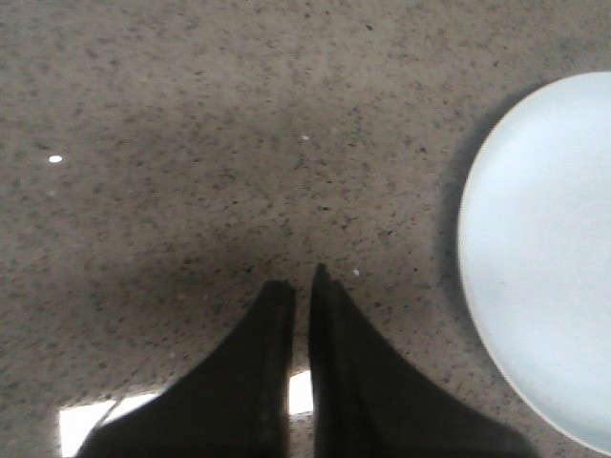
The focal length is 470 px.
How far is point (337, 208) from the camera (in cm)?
22.6
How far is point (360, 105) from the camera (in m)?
0.236
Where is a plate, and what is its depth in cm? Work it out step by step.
Pixel: (536, 218)
Opposite edges: (534, 93), (534, 408)
Size in the image = 408 - 93 = 315 px
Real size ≈ 14.5 cm
Depth = focal length · real size / size in the image = 470 · 14.5 / 315 = 21.6 cm
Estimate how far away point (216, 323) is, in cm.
20.8
